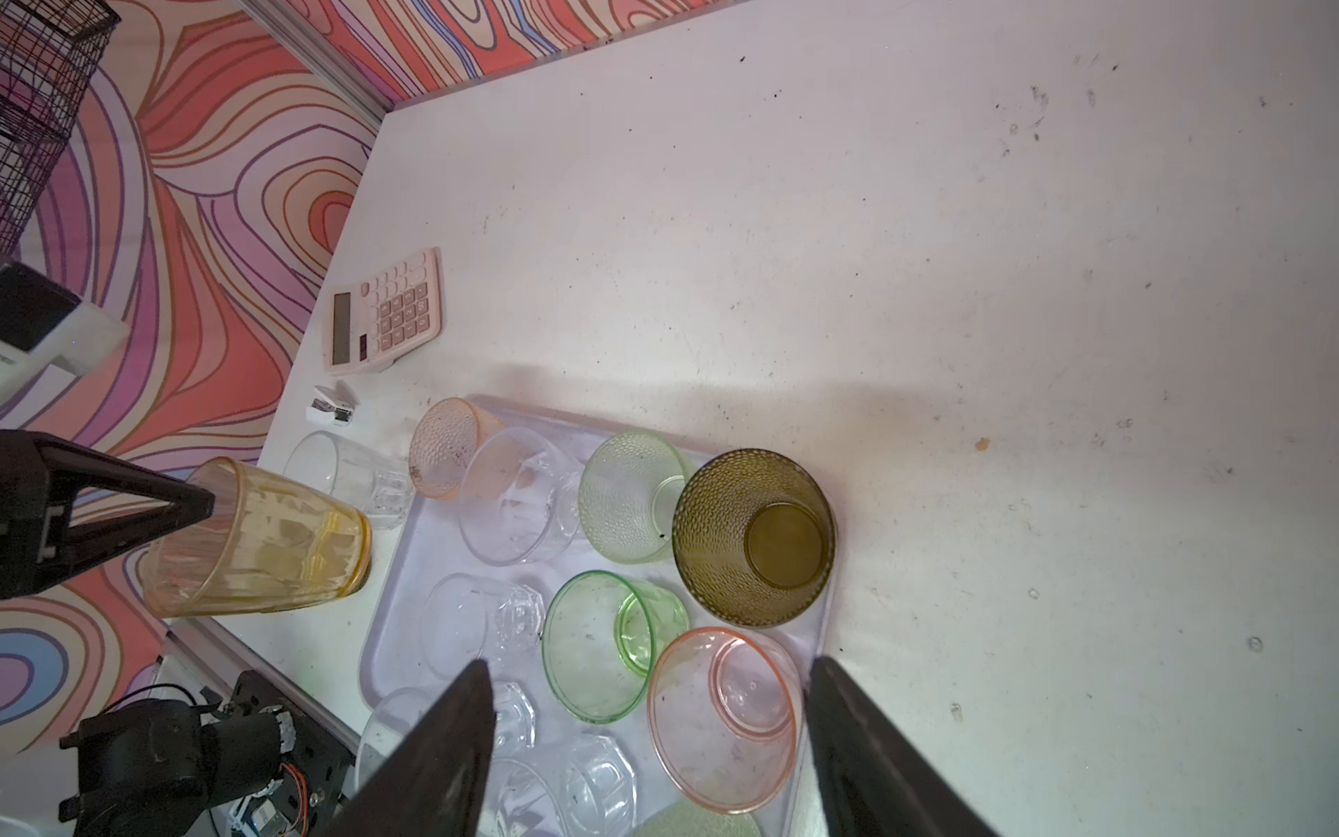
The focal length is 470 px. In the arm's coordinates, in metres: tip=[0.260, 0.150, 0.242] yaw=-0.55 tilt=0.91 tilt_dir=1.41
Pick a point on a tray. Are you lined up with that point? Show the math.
Tray: pixel (434, 553)
Spot straight below the gripper: (802, 627)
Offset right in the image ≈ -0.325 m
Offset up in the image ≈ 0.057 m
Image right, in the arm's axes = (cos(yaw), sin(yaw)) = (cos(-0.55), sin(-0.55)) = (0.853, -0.523)
Image up, in the arm's axes = (-sin(yaw), cos(yaw)) = (0.523, 0.853)
Move = offset right · image right + offset up · image up = -0.325 · (0.853, -0.523) + 0.057 · (0.523, 0.853) = (-0.247, 0.219) m
Target = tip + move = (0.260, 0.150) + (-0.247, 0.219) = (0.013, 0.369) m
Length of the move = √((-0.247)² + 0.219²) = 0.330 m
Lined up (within 0.02 m)? 0.330 ≥ 0.02, so no
